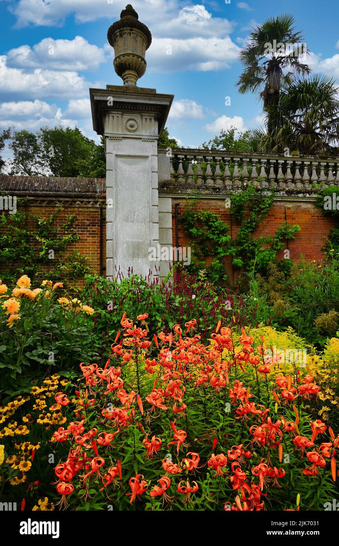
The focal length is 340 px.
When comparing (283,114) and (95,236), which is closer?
(95,236)

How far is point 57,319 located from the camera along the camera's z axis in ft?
11.2

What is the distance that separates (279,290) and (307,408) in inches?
166

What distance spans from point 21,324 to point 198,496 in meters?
1.93

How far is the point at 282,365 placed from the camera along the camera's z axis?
8.61 ft

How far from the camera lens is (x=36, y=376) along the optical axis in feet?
9.34

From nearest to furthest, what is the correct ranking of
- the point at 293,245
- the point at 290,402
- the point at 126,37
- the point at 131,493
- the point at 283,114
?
1. the point at 131,493
2. the point at 290,402
3. the point at 126,37
4. the point at 293,245
5. the point at 283,114

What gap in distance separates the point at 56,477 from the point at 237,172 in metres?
7.54

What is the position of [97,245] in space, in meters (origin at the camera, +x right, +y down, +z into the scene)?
(-1.54, -0.59, 7.32)

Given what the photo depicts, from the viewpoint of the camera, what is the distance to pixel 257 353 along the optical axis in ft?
8.16

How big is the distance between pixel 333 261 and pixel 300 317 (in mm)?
2044

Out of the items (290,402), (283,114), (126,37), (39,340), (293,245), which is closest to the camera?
(290,402)

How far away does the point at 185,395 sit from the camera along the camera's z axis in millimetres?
2152

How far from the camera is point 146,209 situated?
677 centimetres

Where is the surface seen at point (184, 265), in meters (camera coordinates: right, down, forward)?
(0.34, -0.17, 7.50)

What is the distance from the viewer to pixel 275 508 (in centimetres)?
171

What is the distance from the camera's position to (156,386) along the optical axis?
2207 millimetres

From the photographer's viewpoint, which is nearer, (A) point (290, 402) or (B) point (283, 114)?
(A) point (290, 402)

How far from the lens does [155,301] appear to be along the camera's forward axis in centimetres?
446

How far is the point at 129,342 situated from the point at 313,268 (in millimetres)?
5519

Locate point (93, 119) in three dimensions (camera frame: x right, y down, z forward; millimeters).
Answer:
(-1644, -3344, 7414)
